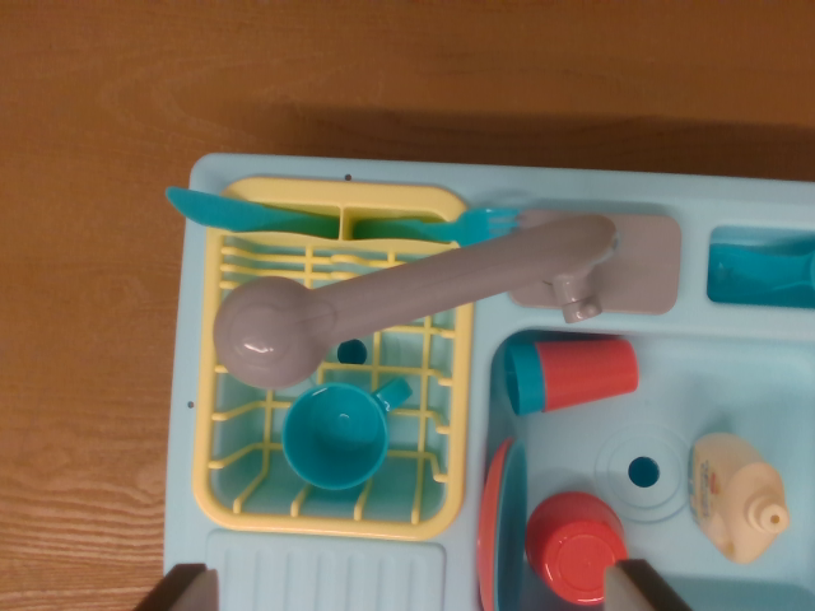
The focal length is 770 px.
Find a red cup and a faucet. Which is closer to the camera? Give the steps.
Red cup: pixel (576, 541), depth ≈ 42.1 cm
Faucet: pixel (278, 325), depth ≈ 20.9 cm
Comparison: 20.9 < 42.1
Closer: faucet
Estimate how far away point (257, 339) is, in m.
0.210
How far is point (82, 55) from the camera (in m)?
0.522
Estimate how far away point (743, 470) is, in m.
0.383
